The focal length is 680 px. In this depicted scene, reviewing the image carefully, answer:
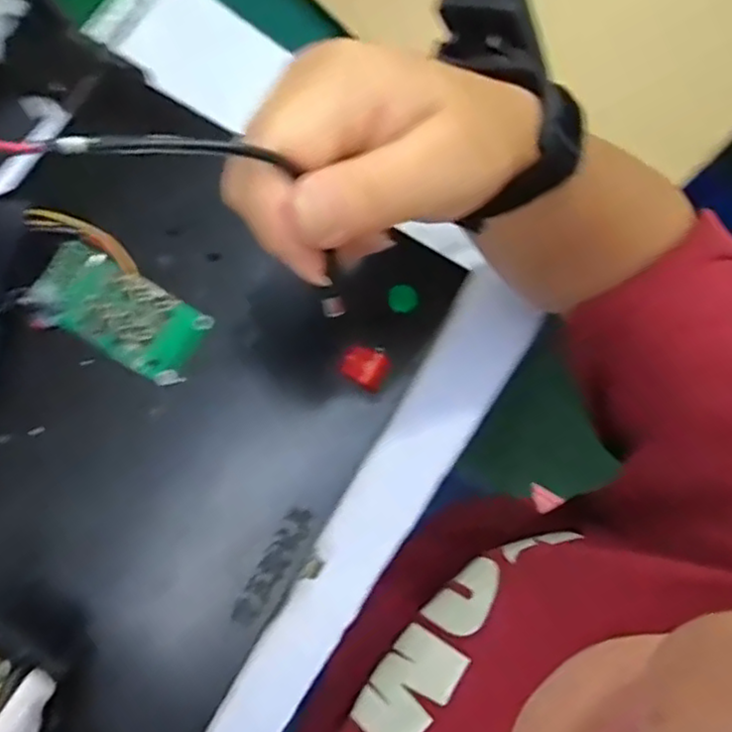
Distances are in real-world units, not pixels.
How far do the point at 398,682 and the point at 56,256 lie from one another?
0.881 feet

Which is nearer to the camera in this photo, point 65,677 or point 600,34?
point 65,677

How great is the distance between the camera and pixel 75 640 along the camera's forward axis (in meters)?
0.32

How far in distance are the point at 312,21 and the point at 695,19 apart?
1.459ft

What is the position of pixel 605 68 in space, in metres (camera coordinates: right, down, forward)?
(0.282, -0.350, 0.799)

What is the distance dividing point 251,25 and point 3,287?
237 millimetres

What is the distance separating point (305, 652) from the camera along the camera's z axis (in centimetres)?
37.5

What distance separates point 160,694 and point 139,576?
0.06 meters

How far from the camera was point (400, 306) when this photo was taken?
0.35 meters

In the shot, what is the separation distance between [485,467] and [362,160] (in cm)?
74.7

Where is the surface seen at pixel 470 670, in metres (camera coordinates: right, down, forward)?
(0.049, 0.142, 0.316)

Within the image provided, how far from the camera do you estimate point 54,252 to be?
1.089 feet

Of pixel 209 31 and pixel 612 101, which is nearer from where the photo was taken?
pixel 209 31

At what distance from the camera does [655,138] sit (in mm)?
825

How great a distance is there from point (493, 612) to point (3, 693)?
0.686 ft

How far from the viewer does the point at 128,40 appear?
43.1 cm

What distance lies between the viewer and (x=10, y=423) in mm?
332

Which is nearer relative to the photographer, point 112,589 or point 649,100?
point 112,589

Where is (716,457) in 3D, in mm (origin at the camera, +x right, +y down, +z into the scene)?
(133, 35, 258)

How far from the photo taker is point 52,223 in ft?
1.07

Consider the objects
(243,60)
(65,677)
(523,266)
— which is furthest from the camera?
(243,60)

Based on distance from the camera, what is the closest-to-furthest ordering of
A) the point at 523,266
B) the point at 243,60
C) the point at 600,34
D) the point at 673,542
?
the point at 673,542, the point at 523,266, the point at 243,60, the point at 600,34

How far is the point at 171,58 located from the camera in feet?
1.41
